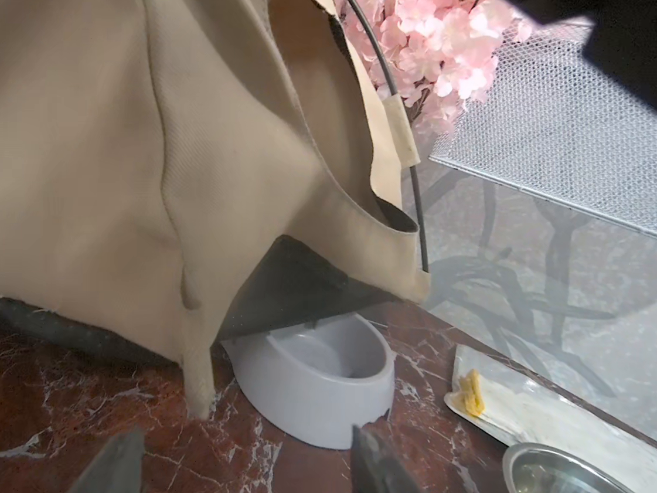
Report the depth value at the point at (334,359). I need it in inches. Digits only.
17
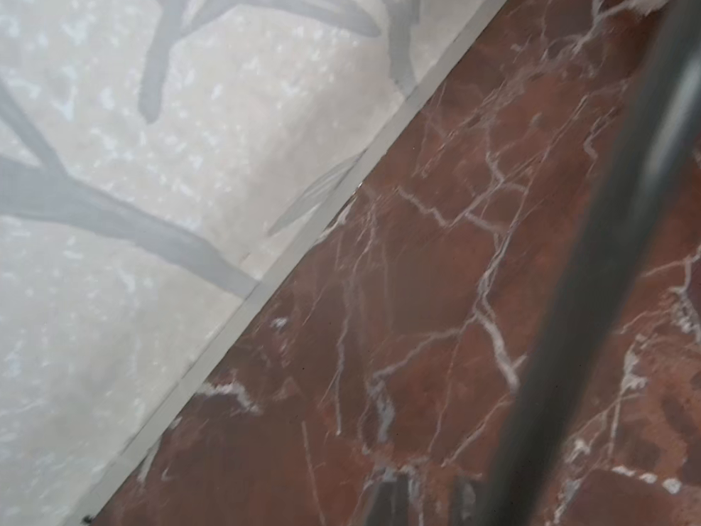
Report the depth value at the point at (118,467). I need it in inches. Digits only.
16
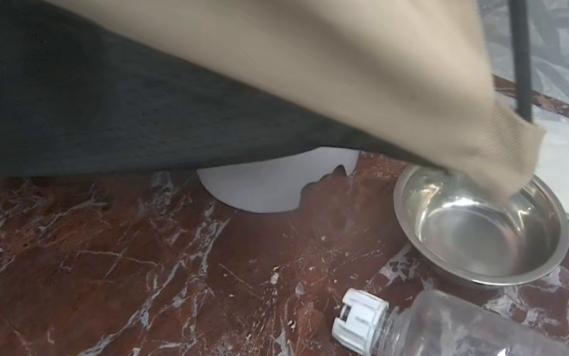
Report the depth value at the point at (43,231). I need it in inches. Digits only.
15
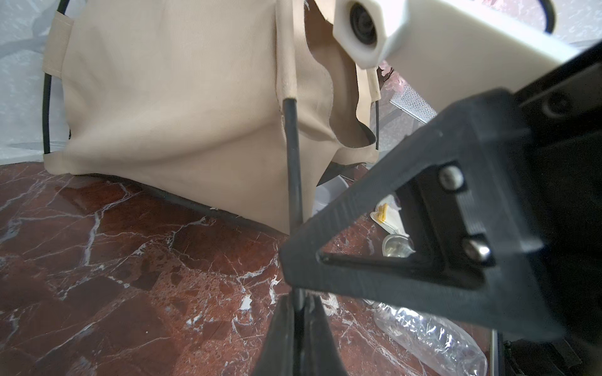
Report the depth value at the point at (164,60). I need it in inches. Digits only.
7
